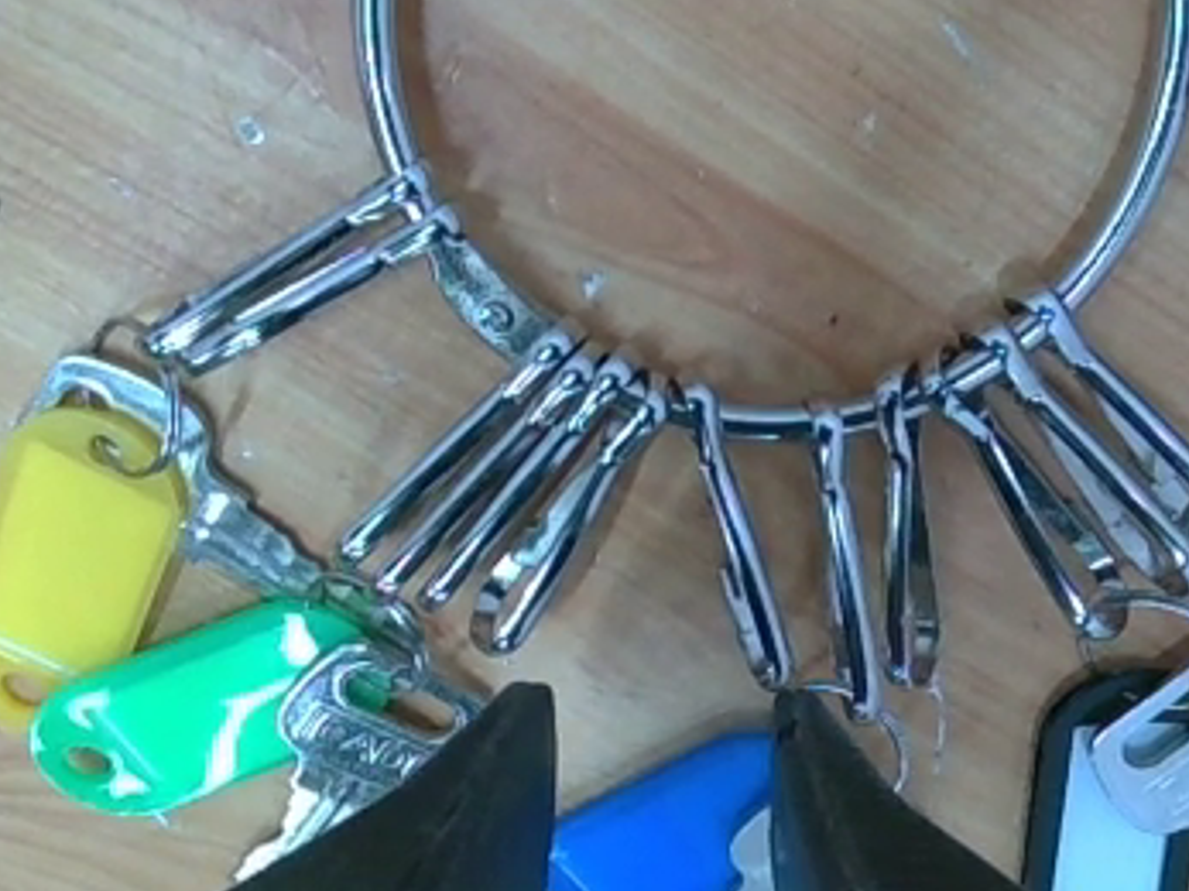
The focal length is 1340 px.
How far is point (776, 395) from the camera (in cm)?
15.1
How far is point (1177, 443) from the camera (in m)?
0.148
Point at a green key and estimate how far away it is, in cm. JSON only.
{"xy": [173, 724], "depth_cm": 16.7}
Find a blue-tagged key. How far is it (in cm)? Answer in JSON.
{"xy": [639, 855], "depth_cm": 17.3}
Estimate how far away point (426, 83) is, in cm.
13.9
